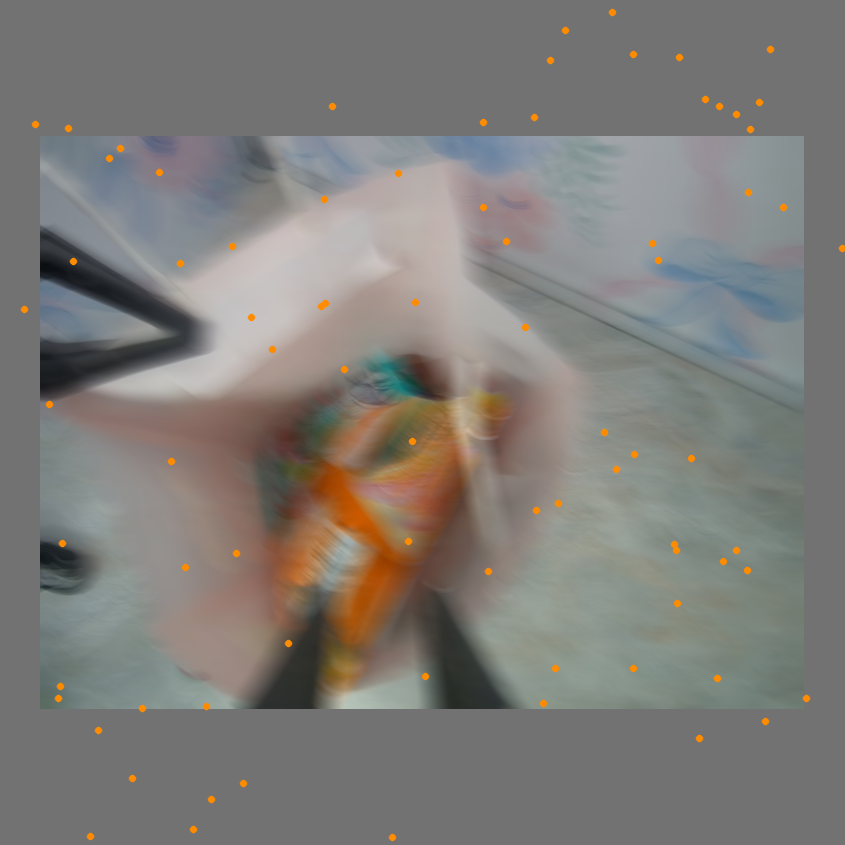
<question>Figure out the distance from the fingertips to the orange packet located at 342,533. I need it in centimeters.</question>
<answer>approx. 4.5 centimetres</answer>
